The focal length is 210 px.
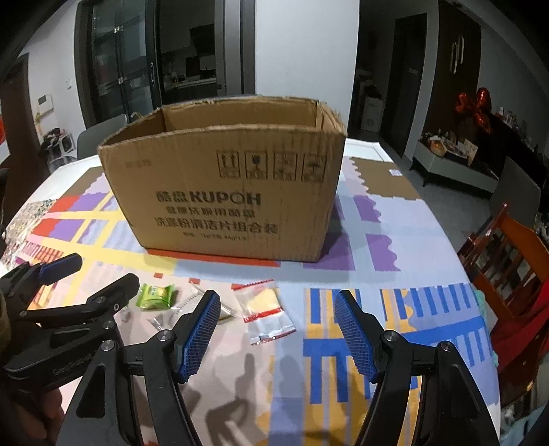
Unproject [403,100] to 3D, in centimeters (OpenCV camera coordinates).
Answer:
(168.6, -182.9, 203.9)

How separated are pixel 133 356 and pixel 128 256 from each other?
0.230 meters

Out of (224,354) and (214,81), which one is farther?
(214,81)

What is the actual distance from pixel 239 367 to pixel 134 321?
0.125 metres

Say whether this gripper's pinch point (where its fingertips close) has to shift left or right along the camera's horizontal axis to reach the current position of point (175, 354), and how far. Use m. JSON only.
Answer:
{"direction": "left", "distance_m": 0.042}

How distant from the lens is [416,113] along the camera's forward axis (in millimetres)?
1774

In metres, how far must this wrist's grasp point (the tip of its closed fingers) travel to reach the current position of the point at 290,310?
0.080

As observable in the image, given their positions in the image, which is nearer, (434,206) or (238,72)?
(238,72)

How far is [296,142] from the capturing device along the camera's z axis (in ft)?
0.446

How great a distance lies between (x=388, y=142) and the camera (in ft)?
8.672

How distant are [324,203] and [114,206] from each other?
38.9 cm

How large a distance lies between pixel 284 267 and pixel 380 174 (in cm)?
31.6

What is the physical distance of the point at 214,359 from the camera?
16.3 centimetres

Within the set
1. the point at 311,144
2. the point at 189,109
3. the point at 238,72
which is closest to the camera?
the point at 311,144

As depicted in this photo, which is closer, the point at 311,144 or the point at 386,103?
the point at 311,144

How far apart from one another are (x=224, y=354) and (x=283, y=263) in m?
0.119

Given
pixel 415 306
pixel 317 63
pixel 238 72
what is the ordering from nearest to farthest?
pixel 415 306, pixel 317 63, pixel 238 72

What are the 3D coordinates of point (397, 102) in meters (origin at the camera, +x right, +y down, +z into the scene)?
(1.702, -1.892, 2.199)

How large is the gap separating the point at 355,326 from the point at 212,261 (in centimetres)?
19.1

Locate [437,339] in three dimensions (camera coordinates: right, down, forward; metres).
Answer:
(0.178, 0.114, 0.163)

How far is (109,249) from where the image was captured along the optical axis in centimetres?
24.6

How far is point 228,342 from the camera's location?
0.175 metres

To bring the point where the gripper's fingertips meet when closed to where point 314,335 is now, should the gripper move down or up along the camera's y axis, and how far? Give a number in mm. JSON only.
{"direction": "down", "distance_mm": 57}

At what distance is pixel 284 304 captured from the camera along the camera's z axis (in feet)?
0.673

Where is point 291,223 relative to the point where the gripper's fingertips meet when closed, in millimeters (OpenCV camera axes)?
(11, -48, 64)

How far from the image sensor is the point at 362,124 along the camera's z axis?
285.7 centimetres

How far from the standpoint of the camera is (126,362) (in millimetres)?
59
